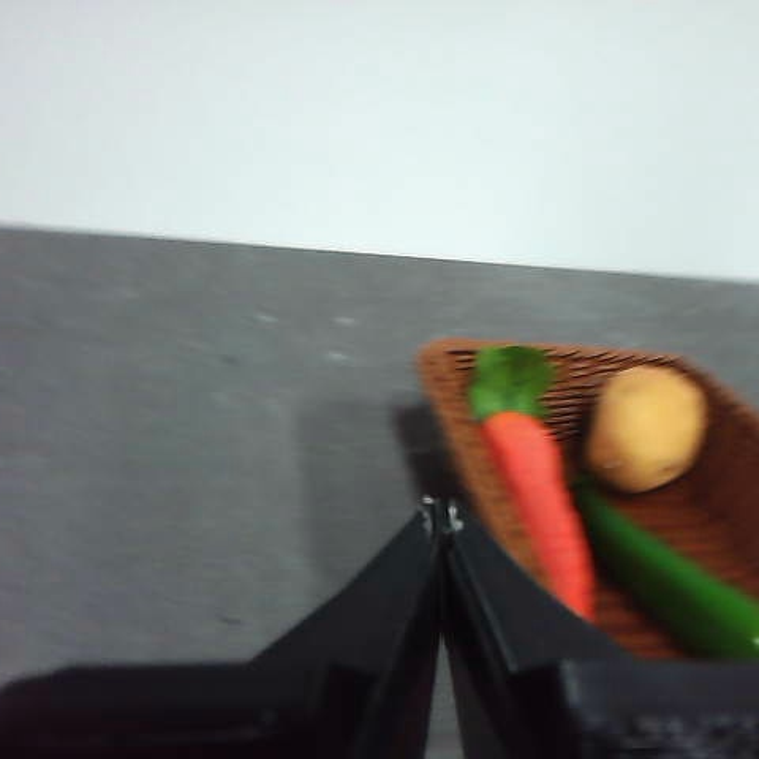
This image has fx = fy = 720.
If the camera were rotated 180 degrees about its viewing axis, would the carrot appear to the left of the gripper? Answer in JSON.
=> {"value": "yes"}
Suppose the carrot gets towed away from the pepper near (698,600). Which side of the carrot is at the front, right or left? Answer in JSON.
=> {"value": "left"}
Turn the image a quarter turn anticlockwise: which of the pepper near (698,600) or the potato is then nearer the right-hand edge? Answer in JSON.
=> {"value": "the pepper"}
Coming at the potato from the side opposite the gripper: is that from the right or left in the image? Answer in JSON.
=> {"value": "right"}
